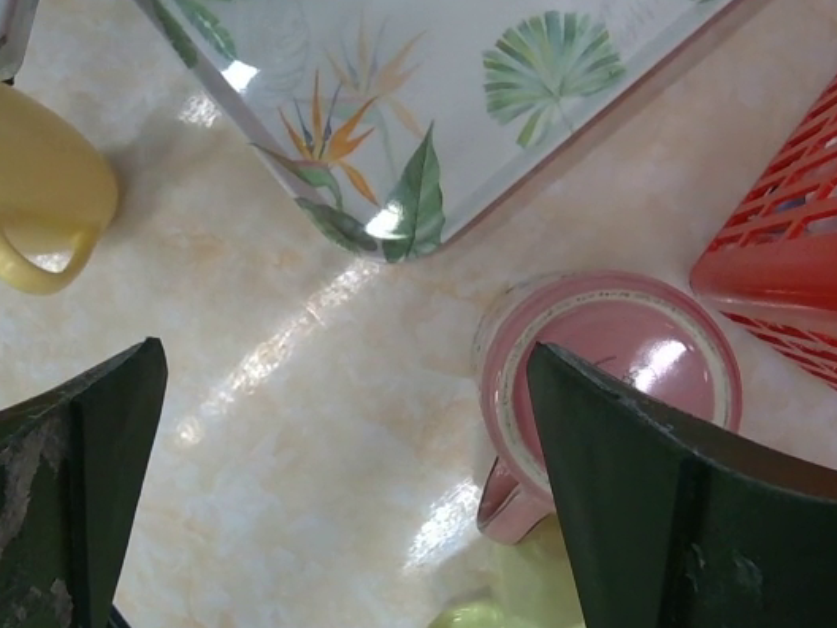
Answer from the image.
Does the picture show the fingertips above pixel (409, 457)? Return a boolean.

true

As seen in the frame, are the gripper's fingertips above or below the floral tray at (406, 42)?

below

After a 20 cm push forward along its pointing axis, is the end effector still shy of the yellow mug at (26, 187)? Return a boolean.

false

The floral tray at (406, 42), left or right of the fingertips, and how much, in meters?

right: 0.028 m

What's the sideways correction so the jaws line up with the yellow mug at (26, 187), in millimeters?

left: 142 mm

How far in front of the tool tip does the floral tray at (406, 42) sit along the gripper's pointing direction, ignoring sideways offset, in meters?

about 0.226 m

